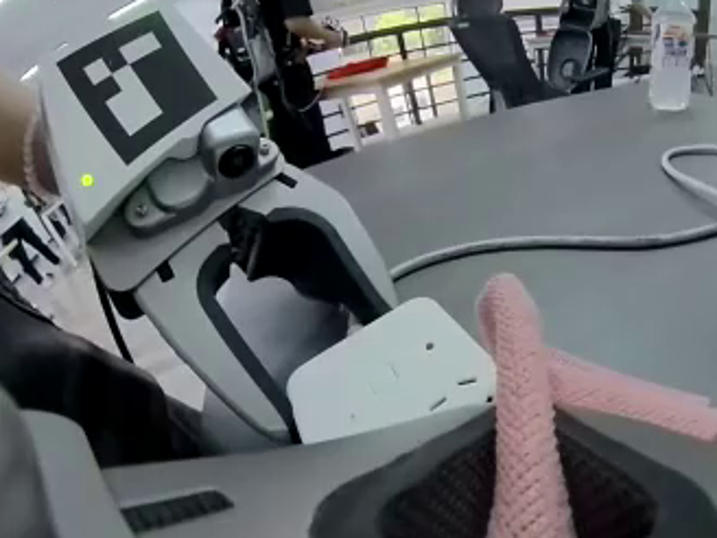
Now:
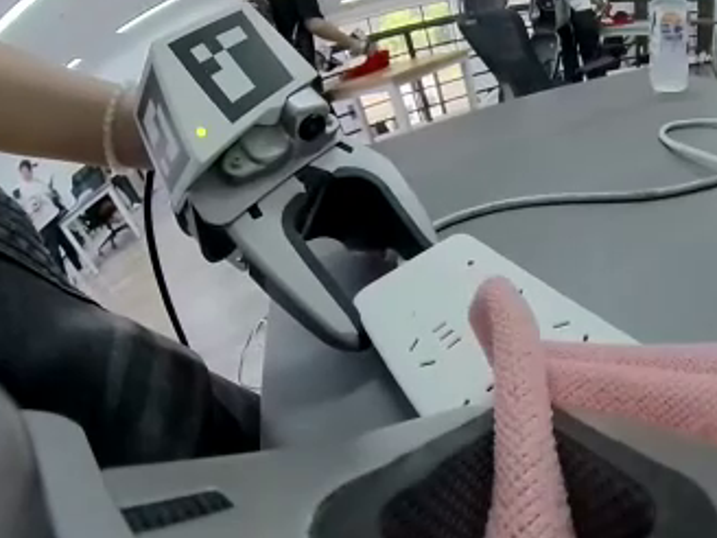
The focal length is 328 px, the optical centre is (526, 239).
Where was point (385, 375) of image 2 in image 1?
hidden
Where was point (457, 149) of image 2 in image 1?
[439, 170]
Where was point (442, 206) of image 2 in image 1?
[411, 248]
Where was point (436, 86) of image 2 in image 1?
[427, 88]
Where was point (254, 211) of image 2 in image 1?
[164, 271]
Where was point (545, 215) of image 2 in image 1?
[530, 262]
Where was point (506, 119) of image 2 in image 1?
[493, 134]
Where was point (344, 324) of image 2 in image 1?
[276, 418]
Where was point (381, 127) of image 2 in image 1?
[370, 128]
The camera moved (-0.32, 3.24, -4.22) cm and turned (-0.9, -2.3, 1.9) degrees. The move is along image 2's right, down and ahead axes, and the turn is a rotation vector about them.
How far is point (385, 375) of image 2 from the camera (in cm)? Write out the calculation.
In image 1: hidden, so can't triangulate
Depth by eye ≈ 16.6 cm
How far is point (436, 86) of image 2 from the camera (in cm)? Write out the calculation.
In image 1: (427, 88)
Lens distortion: too large to triangulate
Depth by eye ≈ 331.7 cm
